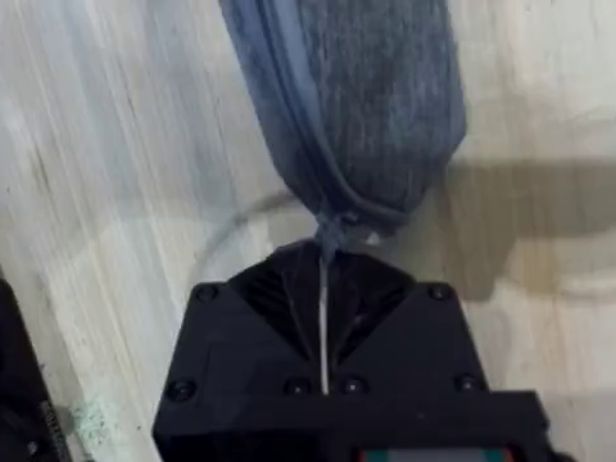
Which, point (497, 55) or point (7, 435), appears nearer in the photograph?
point (497, 55)

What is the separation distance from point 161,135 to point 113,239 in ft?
0.209

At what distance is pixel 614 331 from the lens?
0.209 m

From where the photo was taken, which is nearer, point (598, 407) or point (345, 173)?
point (345, 173)

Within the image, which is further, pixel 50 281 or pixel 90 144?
pixel 50 281

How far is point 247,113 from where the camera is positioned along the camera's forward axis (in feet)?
0.740

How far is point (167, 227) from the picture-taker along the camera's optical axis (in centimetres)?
24.7

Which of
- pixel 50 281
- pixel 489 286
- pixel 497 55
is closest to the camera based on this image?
pixel 497 55

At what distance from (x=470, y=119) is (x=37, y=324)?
0.859ft

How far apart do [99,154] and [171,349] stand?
113 millimetres

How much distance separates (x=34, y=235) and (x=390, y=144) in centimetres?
20.8

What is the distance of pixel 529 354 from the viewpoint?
0.719 feet

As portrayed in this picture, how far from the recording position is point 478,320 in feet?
0.726

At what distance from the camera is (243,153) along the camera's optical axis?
0.754ft

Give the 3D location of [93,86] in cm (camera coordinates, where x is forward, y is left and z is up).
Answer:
(24.0, 10.9, 7.3)

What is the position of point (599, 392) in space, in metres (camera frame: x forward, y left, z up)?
(0.216, -0.136, -0.075)

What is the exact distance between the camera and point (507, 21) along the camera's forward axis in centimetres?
19.3

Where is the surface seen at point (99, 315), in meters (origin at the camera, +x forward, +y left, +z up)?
(0.268, 0.117, -0.047)

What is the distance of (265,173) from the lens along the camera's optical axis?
22.9 centimetres

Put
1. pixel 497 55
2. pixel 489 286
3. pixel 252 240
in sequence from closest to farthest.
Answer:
pixel 497 55 → pixel 489 286 → pixel 252 240

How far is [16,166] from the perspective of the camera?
0.851 feet

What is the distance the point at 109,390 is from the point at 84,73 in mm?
177

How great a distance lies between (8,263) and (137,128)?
116 mm
